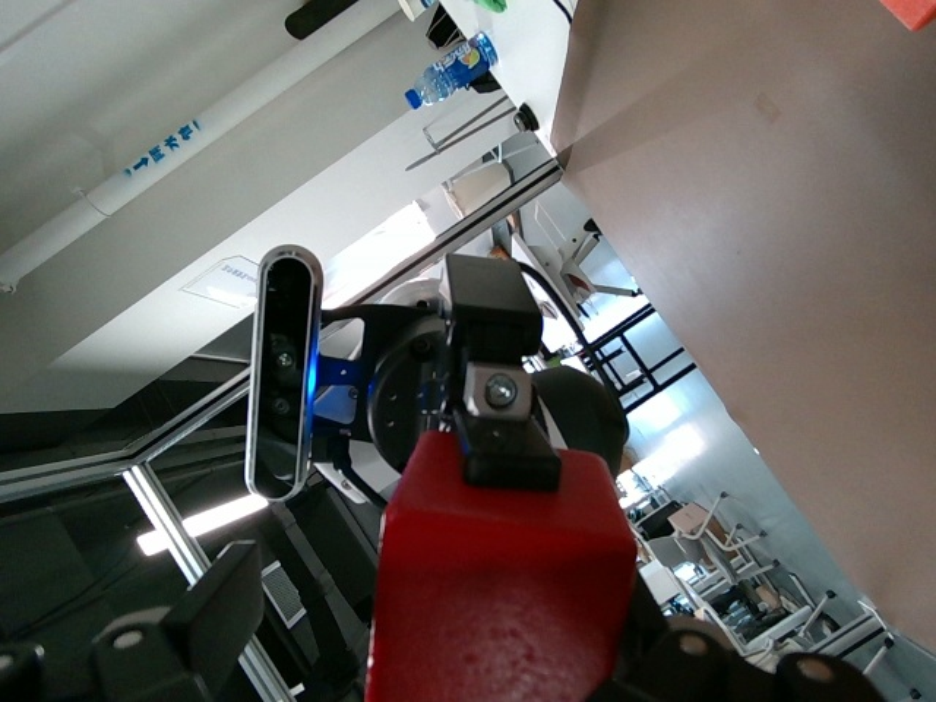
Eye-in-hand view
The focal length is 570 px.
How far is the red block @ <505, 585> from my fingertips? Roughly is fine.
About 6 cm
